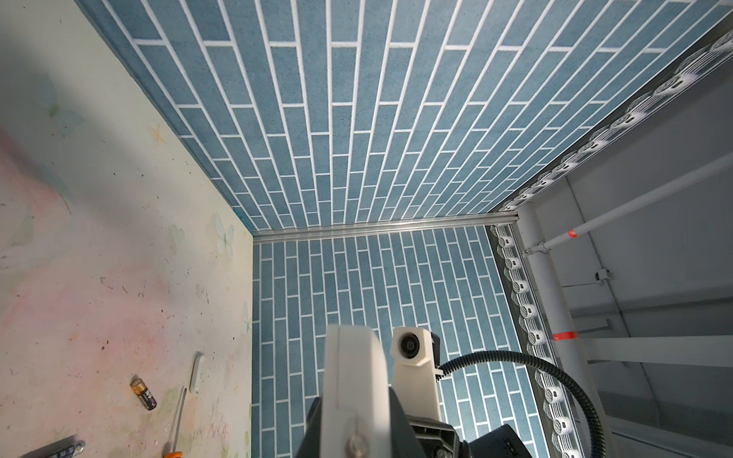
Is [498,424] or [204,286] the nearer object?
[204,286]

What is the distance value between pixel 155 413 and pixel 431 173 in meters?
0.668

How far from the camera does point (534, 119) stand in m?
0.508

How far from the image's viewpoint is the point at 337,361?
71mm

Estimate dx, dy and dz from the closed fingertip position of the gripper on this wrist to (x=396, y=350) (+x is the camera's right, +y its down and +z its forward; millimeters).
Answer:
(36, 33, 134)

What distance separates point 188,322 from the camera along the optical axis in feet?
1.336

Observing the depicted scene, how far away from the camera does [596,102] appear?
48.0 centimetres

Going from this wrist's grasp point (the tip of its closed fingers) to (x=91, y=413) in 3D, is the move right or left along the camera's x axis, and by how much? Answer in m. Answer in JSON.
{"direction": "left", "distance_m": 0.245}

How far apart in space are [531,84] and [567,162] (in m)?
0.324

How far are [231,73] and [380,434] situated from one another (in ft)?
1.488

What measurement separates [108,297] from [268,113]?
330mm

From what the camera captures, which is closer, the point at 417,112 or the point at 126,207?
the point at 126,207

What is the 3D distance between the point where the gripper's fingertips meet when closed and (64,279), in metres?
0.285

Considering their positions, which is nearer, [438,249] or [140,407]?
[140,407]

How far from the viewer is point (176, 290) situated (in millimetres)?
385

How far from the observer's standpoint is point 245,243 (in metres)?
0.718

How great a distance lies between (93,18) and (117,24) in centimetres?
2.1

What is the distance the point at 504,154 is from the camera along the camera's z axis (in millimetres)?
607

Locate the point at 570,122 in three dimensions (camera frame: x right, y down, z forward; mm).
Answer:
(437, -244, 524)

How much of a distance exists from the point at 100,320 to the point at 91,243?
0.072 meters

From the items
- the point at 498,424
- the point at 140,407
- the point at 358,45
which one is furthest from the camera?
the point at 498,424

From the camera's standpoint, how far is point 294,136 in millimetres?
488

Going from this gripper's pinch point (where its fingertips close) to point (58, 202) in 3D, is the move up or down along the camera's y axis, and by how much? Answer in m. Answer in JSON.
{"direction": "up", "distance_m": 0.091}

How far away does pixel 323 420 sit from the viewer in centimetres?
6.4

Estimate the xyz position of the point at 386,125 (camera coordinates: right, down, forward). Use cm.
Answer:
(5.7, -22.2, 48.8)

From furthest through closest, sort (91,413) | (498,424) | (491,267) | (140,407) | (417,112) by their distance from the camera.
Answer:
(491,267) → (498,424) → (417,112) → (140,407) → (91,413)

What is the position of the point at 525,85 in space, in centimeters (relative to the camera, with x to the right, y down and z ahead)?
(28.5, -26.1, 43.3)
